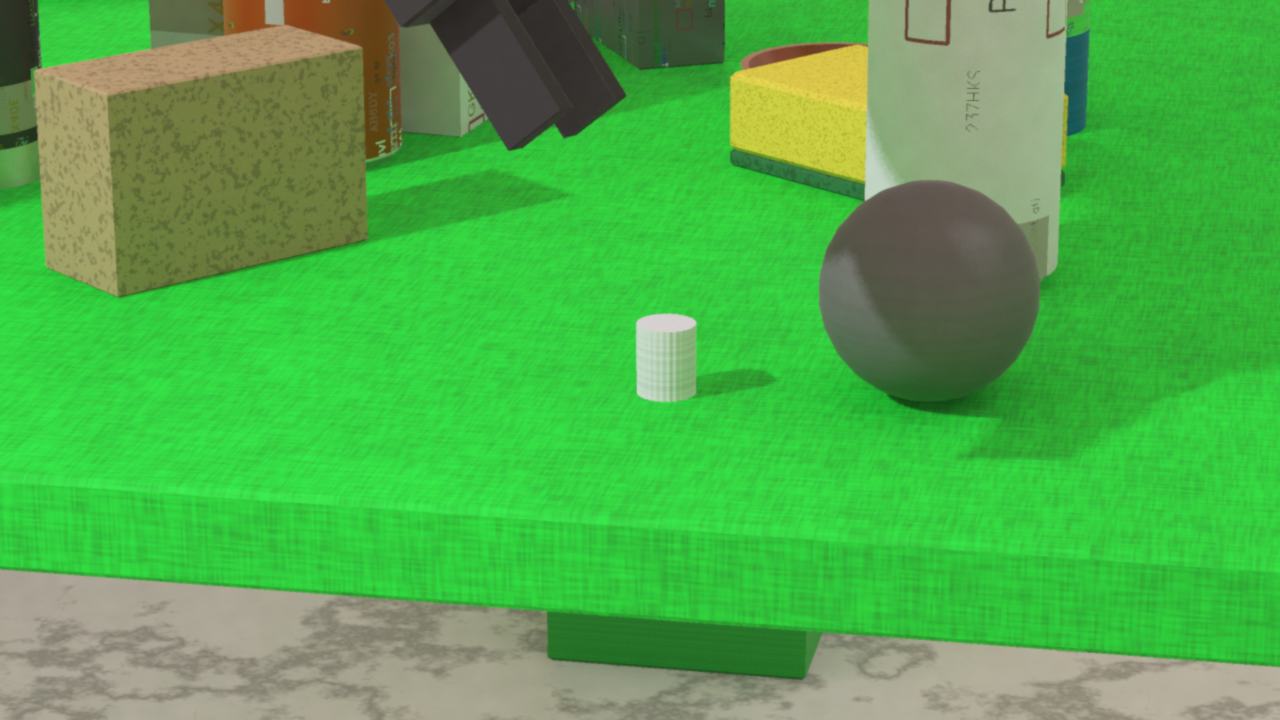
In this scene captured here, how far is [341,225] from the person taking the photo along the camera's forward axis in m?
1.181

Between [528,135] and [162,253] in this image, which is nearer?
[528,135]

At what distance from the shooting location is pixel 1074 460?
975 mm

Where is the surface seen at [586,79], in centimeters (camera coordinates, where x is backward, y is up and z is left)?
(-91.1, 7.6, 1.4)

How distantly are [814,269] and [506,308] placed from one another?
112mm

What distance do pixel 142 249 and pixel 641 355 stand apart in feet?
0.652

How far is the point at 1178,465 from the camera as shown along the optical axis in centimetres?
97.1

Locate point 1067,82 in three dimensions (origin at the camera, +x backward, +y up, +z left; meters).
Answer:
(-1.318, 0.108, -0.167)

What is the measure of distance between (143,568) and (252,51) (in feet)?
0.838

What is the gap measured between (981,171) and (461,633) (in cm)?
190.6

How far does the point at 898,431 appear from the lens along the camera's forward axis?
99.9 cm

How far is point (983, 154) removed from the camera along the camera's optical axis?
110.0 centimetres

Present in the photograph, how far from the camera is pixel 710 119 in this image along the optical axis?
1352mm

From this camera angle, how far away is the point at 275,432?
1.000 meters

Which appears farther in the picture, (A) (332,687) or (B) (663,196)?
(A) (332,687)

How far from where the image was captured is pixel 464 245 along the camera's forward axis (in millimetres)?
1184
